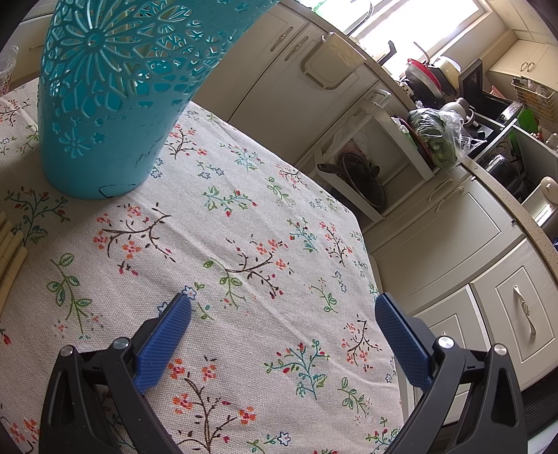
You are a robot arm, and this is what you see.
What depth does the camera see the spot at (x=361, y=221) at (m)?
1.270
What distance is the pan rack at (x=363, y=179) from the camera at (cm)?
115.7
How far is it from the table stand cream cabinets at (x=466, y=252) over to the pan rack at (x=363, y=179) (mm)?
663
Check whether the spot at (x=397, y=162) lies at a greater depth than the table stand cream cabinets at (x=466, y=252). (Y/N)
Y
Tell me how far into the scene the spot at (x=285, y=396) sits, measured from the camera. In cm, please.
12.2
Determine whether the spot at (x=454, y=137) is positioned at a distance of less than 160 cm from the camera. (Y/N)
Y
